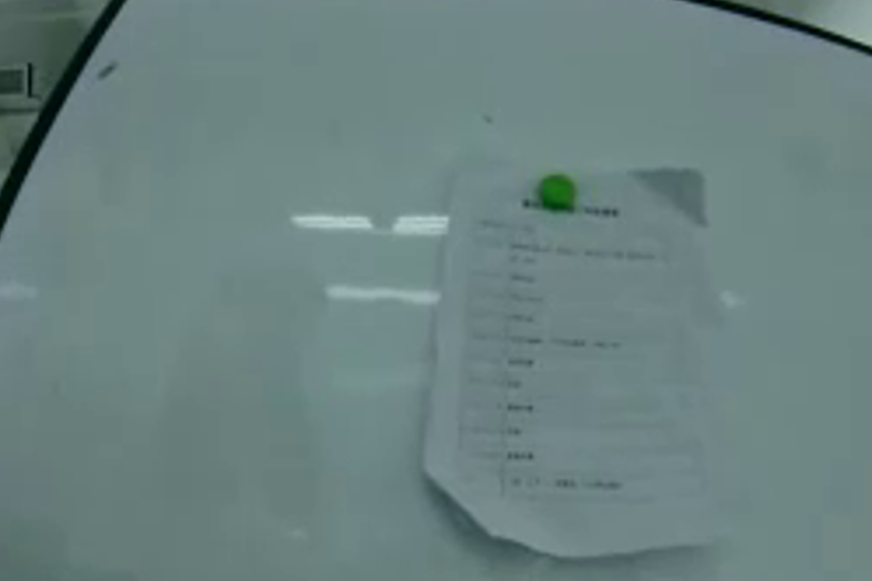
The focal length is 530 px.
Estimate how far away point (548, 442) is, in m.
0.337
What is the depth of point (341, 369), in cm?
34.3
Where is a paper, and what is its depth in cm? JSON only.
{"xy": [579, 365], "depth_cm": 36.1}
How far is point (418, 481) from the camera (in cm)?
32.2
